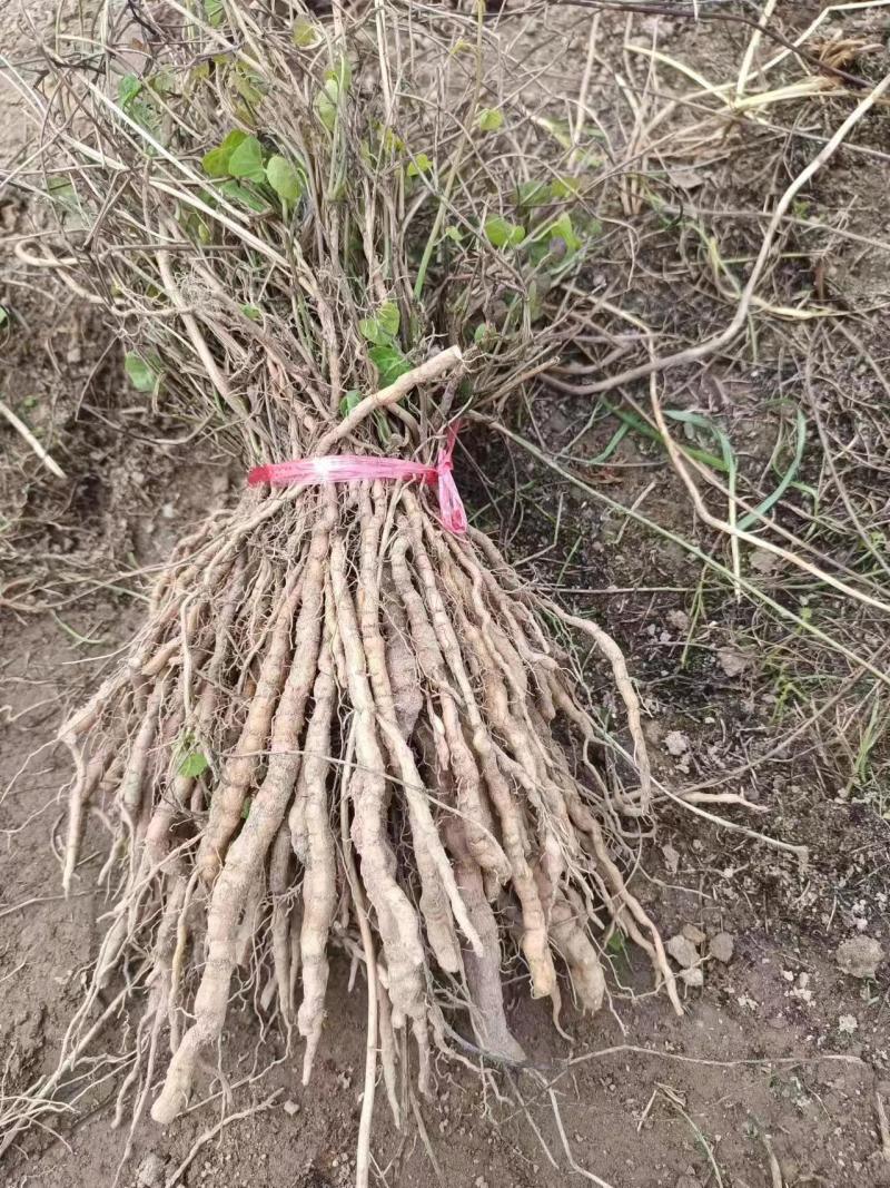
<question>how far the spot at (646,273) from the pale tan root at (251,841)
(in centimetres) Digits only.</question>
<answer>41</answer>
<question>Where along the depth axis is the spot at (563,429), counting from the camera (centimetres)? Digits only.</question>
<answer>60</answer>
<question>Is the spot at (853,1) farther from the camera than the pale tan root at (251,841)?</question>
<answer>yes</answer>
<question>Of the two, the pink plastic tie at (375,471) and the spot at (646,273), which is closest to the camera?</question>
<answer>pink plastic tie at (375,471)</answer>
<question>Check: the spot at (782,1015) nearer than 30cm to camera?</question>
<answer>no</answer>
